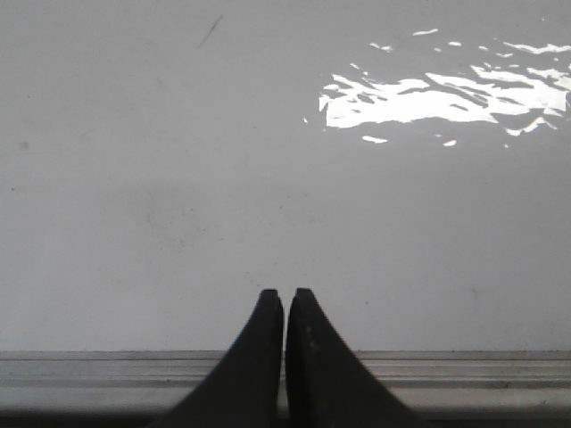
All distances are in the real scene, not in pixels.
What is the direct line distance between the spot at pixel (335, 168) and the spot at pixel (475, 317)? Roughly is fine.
0.07 meters
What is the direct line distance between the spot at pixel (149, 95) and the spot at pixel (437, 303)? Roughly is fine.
0.14 meters
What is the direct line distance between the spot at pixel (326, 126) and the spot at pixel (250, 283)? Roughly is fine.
0.07 meters
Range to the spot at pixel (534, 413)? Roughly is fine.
0.14 meters
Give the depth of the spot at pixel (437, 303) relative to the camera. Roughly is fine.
0.16 meters
